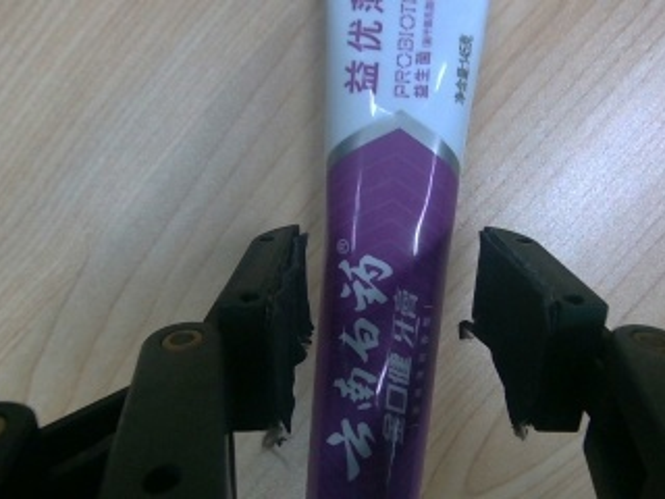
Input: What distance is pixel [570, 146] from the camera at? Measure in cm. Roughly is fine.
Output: 12
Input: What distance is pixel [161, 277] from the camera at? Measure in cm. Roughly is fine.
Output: 14
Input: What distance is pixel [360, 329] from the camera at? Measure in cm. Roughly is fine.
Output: 11
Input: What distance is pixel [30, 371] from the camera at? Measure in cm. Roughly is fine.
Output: 14
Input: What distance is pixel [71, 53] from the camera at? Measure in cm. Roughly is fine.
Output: 13
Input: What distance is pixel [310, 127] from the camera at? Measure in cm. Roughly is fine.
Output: 13
